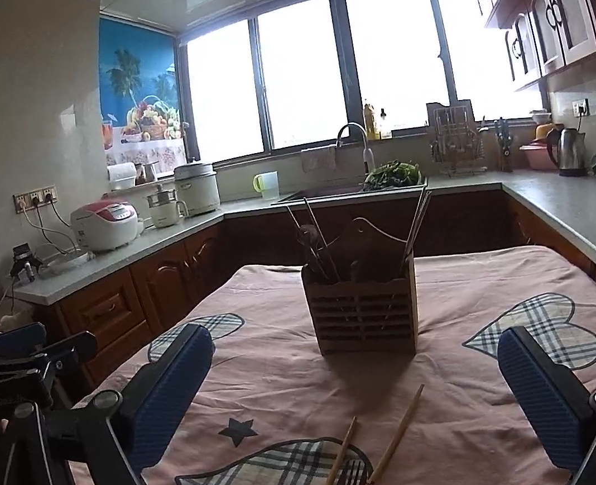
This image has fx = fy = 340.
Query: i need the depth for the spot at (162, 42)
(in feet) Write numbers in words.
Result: Seven feet.
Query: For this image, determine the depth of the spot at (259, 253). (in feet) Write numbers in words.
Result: Six feet.
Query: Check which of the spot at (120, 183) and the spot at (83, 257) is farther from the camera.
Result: The spot at (120, 183).
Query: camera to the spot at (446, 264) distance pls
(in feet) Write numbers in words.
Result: Two feet.
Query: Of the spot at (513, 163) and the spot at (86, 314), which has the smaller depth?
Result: The spot at (86, 314).
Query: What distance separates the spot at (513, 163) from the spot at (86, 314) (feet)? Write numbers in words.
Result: Seven feet.
